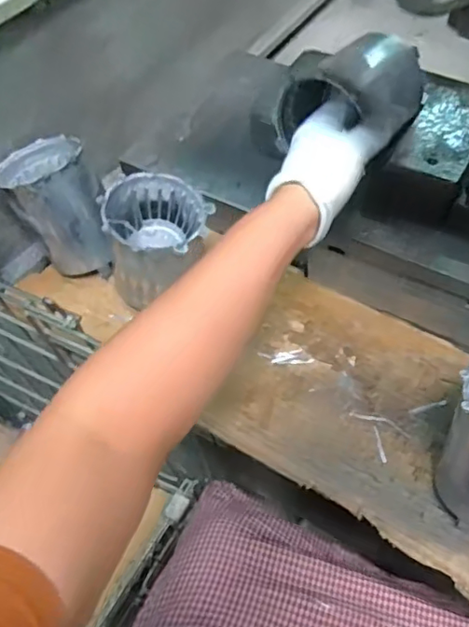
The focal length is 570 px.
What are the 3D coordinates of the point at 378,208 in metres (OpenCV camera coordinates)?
(0.137, -0.098, 0.536)

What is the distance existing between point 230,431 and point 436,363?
0.211 meters

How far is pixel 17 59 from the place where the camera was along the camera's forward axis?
60.2cm

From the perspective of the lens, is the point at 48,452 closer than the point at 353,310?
Yes

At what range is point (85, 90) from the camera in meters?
0.700

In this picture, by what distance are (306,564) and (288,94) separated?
51.8cm

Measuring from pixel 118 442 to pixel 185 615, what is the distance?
1.126ft

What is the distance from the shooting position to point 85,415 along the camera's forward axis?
34.3 cm

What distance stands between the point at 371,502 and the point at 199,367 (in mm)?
208

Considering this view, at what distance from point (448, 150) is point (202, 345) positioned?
305mm

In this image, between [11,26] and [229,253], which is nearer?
[229,253]

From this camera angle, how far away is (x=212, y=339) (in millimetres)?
390

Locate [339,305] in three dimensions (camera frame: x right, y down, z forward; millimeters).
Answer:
(113, -7, 598)

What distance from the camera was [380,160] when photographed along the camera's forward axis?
0.521 metres

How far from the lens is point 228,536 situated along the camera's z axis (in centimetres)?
68.0

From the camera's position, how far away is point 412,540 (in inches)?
17.60

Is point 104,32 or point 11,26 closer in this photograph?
point 11,26

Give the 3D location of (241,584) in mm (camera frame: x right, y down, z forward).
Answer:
(9, 306, 631)

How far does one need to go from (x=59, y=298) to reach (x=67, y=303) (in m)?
0.015

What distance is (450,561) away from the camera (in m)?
0.431

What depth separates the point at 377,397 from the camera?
52.9 cm

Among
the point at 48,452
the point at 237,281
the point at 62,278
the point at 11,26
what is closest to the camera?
the point at 48,452

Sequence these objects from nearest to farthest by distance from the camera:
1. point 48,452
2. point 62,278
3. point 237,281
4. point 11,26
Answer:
point 48,452 < point 237,281 < point 11,26 < point 62,278
